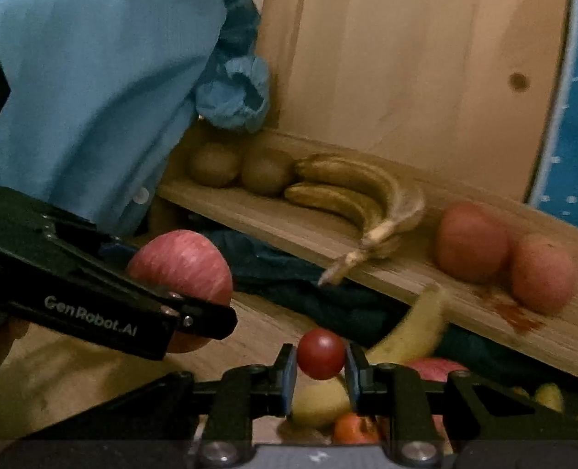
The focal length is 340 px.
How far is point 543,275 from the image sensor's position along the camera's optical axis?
207mm

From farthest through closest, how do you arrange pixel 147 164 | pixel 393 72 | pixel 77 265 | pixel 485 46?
pixel 147 164, pixel 393 72, pixel 485 46, pixel 77 265

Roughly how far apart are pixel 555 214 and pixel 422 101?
0.177 m

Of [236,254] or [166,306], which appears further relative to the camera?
[236,254]

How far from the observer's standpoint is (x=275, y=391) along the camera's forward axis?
0.295 feet

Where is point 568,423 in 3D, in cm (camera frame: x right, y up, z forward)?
(6.0, -3.9, 4.6)

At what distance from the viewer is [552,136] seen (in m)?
0.240

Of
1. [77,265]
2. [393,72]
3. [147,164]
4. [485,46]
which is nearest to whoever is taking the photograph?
[77,265]

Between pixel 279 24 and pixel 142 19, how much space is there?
0.168 metres

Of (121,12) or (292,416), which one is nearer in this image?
(292,416)

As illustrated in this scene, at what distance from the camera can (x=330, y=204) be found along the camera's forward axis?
335mm

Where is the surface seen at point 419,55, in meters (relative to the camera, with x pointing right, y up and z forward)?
(0.127, 0.187, 0.294)

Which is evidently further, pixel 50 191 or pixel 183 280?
pixel 50 191

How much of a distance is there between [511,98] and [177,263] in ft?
1.014

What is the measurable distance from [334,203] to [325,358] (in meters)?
0.219

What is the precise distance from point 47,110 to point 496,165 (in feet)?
1.389

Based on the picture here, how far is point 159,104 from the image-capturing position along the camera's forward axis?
33.2cm

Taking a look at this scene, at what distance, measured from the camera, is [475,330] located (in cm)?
21.4

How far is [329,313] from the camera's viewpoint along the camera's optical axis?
0.921 feet

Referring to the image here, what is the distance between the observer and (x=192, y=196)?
358 millimetres

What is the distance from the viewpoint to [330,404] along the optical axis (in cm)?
18.4

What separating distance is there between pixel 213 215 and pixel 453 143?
0.248 m

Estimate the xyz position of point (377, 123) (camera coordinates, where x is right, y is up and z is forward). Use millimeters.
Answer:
(93, 121, 345)
